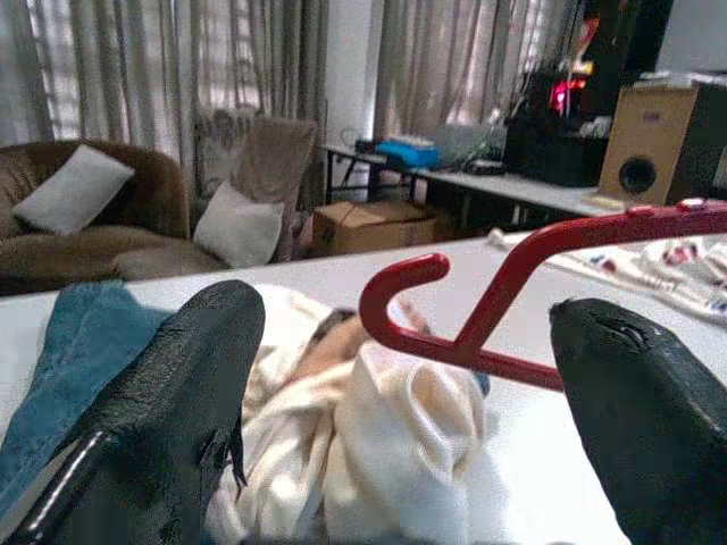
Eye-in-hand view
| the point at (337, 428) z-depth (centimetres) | 21 |
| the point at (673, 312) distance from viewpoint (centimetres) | 63 |
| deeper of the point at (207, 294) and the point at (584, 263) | point at (584, 263) |
